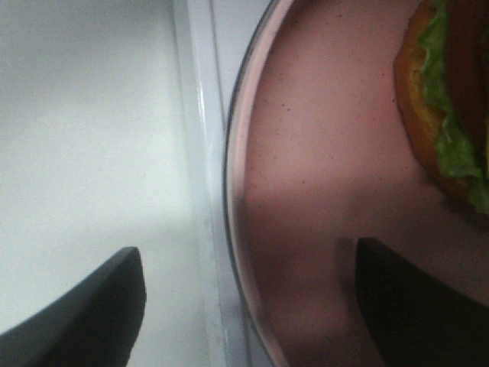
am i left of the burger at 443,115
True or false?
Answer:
true
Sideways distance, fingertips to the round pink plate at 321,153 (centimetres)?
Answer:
2.9 right
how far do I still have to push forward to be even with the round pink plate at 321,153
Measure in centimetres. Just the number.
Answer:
3.4
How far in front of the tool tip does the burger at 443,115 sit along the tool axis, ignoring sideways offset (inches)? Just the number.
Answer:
0.8
